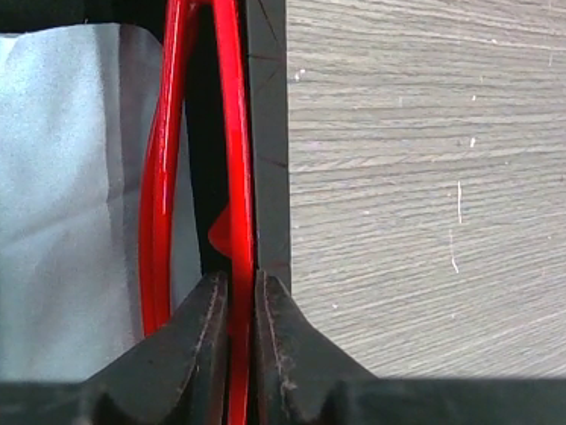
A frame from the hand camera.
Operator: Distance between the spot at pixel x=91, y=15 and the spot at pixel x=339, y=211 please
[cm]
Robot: 10.5 centimetres
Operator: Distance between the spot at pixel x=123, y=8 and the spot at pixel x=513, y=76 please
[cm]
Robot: 17.9 centimetres
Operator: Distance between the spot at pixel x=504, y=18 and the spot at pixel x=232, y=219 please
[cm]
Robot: 17.6 centimetres
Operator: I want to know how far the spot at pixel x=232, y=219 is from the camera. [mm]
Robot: 128 millimetres
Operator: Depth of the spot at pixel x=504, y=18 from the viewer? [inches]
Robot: 9.7 inches
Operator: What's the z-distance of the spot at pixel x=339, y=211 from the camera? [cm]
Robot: 20.8 centimetres
